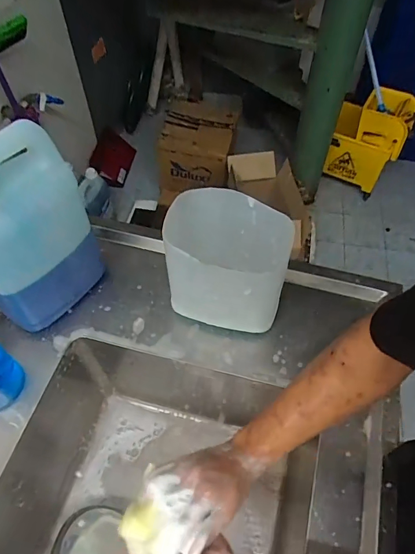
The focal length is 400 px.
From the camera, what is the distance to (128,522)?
0.417 metres

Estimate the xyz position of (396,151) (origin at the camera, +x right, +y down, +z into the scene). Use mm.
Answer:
(899, -595, 1916)

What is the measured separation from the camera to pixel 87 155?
6.315 ft

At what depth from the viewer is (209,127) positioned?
201.0 centimetres

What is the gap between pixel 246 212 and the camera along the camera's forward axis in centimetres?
64.3

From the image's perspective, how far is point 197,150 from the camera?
194.4 centimetres

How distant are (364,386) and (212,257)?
14.49 inches

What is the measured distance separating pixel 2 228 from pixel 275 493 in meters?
0.742

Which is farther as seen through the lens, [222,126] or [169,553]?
[222,126]

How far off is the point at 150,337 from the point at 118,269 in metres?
0.174

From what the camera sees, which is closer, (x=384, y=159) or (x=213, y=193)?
(x=213, y=193)

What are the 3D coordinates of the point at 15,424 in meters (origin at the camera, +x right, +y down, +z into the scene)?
(-0.323, 0.248, 0.675)

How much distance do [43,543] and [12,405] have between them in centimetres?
31.3

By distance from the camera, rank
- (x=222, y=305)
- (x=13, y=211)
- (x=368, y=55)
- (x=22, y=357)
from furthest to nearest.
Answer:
1. (x=368, y=55)
2. (x=22, y=357)
3. (x=222, y=305)
4. (x=13, y=211)

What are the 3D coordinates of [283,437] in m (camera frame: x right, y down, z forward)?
(0.091, 0.193, 0.469)

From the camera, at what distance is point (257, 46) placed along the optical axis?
1.733 meters

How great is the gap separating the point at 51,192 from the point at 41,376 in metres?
0.322

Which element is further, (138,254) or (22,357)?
(138,254)

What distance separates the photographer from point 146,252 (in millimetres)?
852

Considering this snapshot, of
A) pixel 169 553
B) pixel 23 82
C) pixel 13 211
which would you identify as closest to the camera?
pixel 169 553

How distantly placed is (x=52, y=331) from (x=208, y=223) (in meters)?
0.347

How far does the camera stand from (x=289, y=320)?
28.69 inches

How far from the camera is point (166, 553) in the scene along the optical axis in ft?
1.320
